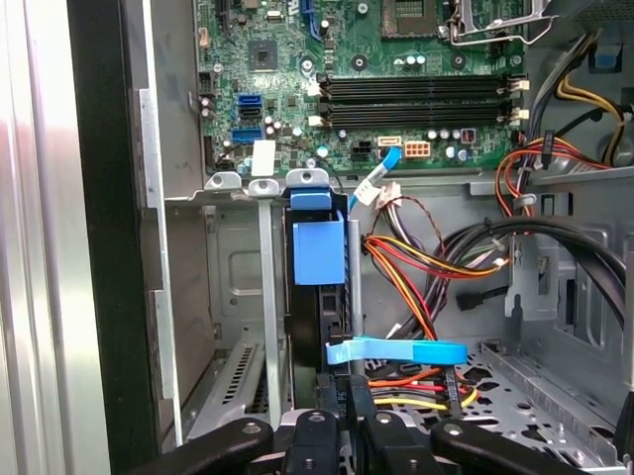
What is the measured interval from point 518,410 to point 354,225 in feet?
0.53

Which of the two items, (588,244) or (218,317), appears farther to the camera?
(218,317)

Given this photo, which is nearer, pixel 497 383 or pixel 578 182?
pixel 578 182

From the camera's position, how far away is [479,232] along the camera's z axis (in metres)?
0.27

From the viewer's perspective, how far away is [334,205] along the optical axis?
0.17 metres

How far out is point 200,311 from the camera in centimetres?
27.8

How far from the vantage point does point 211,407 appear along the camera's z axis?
211 millimetres

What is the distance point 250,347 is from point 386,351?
0.562ft

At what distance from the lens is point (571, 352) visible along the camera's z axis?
255mm

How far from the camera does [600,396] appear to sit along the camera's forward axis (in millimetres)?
231

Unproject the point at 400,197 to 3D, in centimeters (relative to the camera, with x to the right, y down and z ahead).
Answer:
(5.9, -3.2, 27.5)

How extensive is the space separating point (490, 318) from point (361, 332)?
199mm

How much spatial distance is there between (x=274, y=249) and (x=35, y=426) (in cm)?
31.2

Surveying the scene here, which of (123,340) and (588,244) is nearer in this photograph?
(123,340)

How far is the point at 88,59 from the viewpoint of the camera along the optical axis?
136 mm

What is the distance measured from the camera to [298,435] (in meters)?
0.11

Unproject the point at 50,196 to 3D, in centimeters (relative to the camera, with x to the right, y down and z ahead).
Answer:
(-21.5, -3.7, 31.2)

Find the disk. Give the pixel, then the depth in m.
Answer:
(317, 259), 0.162 m
